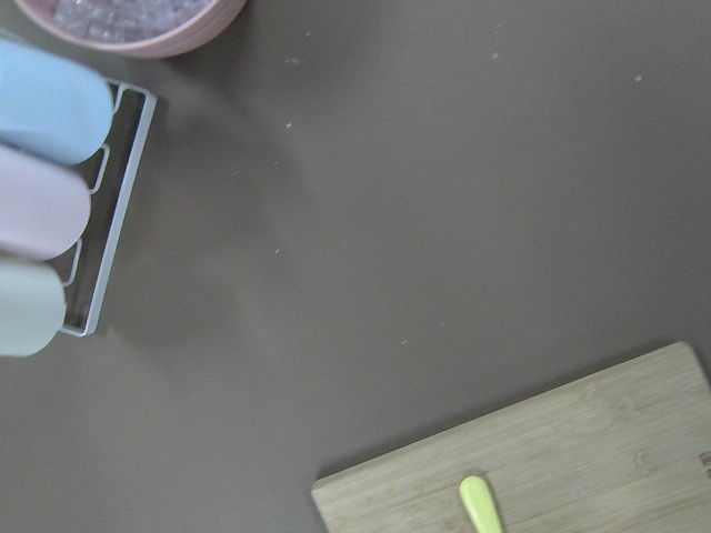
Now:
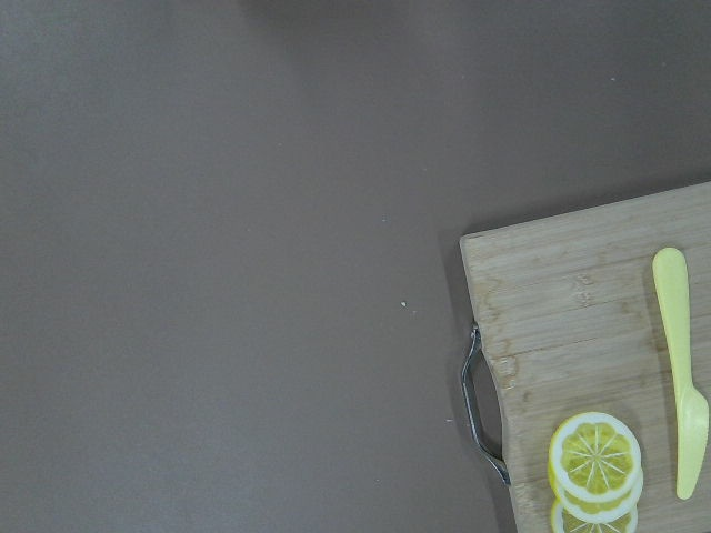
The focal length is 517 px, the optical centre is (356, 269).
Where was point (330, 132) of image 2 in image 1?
[204, 418]
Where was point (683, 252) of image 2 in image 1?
[485, 476]
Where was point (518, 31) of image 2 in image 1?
[325, 319]
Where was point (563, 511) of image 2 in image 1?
out of view
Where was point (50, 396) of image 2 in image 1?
out of view
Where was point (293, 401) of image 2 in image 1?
out of view
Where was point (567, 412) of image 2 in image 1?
out of view
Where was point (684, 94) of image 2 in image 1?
[466, 342]
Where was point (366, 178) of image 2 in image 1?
[236, 447]
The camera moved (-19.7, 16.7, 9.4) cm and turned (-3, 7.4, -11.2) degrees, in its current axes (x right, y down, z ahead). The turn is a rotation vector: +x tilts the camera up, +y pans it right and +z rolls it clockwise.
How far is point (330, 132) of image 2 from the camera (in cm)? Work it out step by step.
Same point in image 1: (204, 418)
Lens distortion: small
Corrected for the turn = (204, 418) rotated by (3, -7.4, 11.2) degrees = (106, 356)
Parallax in x = 106 - 330 = -224 px
Pixels from centre = 106 - 356 = -250 px
Depth = (focal length * move right - pixels from centre * move ahead) / parallax = (517 * (-19.7) - (-250) * 9.4) / (-224) = (-10184.9 - (-2350)) / (-224) = -7834.9 / (-224) = 35.0 cm
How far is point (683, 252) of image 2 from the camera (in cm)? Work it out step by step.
Same point in image 1: (485, 476)
Lens distortion: small
Corrected for the turn = (485, 476) rotated by (3, -7.4, 11.2) degrees = (376, 456)
Parallax in x = 376 - 683 = -307 px
Pixels from centre = 376 - 356 = 20 px
Depth = (focal length * move right - pixels from centre * move ahead) / parallax = (517 * (-19.7) - 20 * 9.4) / (-307) = (-10184.9 - 188) / (-307) = -10372.9 / (-307) = 33.8 cm
